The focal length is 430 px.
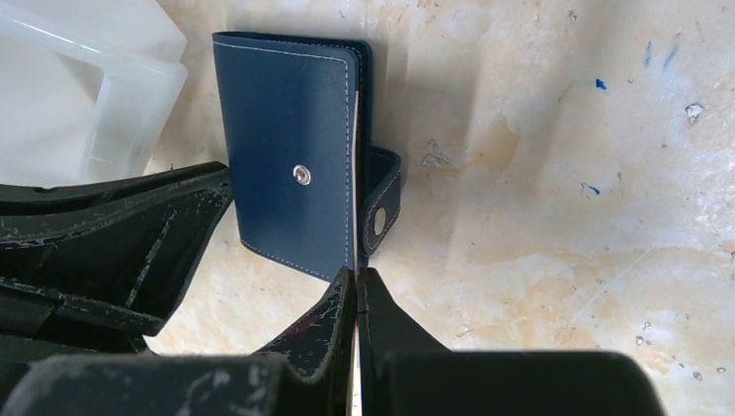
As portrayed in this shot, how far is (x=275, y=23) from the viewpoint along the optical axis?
0.593 feet

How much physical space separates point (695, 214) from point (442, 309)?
0.105m

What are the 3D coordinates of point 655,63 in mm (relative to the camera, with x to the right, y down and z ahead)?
(82, -41, 120)

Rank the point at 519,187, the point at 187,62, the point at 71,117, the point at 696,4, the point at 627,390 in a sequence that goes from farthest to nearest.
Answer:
the point at 71,117, the point at 187,62, the point at 519,187, the point at 696,4, the point at 627,390

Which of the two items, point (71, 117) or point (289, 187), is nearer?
point (289, 187)

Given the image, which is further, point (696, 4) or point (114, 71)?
point (114, 71)

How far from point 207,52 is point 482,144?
0.139m

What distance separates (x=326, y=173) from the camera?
0.168 meters

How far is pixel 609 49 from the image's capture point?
0.124 m

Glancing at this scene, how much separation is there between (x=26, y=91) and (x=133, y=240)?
5.57 inches

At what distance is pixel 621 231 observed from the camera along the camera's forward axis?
0.465 feet

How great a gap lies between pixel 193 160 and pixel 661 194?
0.739 ft

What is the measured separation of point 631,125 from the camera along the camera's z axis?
0.421 feet

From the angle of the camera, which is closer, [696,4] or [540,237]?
[696,4]

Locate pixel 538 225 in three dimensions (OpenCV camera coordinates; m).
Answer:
(0.063, 0.007, 0.156)

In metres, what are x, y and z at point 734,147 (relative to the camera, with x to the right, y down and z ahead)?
(0.103, -0.017, 0.118)

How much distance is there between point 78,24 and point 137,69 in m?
0.025

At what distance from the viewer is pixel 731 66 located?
0.112 metres

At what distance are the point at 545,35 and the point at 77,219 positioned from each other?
0.601ft

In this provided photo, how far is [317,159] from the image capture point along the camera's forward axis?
0.552ft

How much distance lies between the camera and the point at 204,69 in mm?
213

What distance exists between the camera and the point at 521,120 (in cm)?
14.5

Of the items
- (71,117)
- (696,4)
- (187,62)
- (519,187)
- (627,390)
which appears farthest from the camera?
(71,117)
